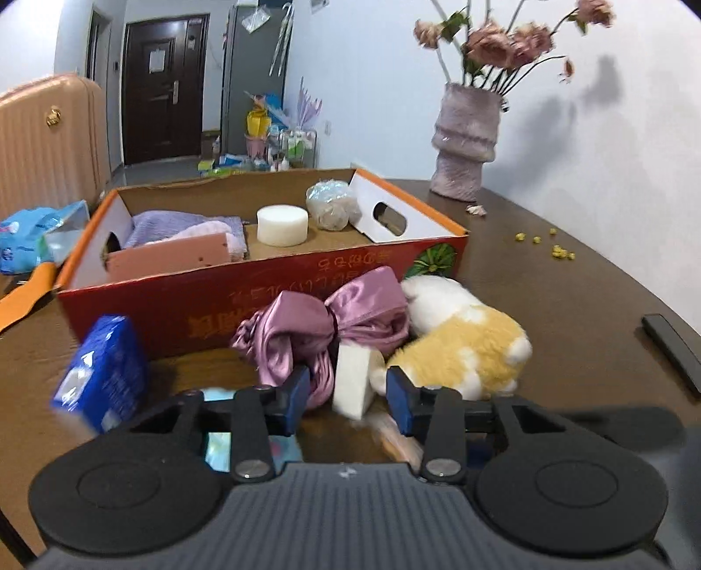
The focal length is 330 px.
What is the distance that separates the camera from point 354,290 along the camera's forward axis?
8.43 inches

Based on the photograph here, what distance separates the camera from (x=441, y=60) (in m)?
0.817

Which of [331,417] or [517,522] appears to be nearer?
[517,522]

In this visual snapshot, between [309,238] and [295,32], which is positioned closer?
[309,238]

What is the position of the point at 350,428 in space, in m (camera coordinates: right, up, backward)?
(0.001, -0.080, -0.184)

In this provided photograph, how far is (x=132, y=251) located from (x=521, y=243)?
0.517 meters

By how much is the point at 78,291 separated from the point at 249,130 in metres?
2.669

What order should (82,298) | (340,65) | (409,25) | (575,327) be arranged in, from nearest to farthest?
(82,298) < (575,327) < (409,25) < (340,65)

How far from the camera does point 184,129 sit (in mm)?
3583

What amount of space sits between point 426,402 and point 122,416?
0.519 feet

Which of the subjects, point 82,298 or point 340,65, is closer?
point 82,298

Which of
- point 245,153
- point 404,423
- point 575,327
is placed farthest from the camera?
point 245,153

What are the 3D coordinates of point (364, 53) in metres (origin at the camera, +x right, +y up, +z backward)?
(0.069, 1.129, -1.245)

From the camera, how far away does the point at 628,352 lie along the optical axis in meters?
0.266

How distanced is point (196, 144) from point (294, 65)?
2331mm

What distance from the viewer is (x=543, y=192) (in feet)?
2.084

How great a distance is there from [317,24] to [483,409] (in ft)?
7.869

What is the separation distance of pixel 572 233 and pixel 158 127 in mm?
4619

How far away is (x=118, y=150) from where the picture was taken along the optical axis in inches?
125.23

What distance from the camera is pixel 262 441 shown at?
0.229ft

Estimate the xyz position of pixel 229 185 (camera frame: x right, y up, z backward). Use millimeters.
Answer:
(-147, 132, -368)

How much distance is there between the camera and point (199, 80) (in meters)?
3.281

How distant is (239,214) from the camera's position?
387 millimetres
